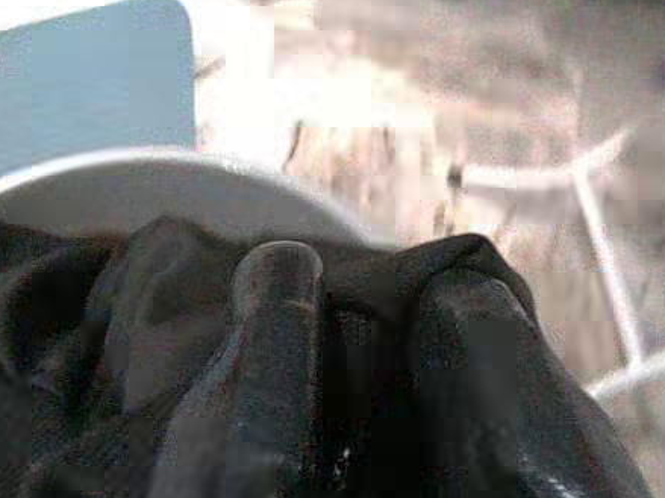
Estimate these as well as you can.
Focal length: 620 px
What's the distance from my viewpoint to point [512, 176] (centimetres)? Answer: around 124.8 centimetres
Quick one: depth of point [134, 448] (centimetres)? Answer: around 6.8 centimetres
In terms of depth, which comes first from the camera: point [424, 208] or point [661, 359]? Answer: point [661, 359]
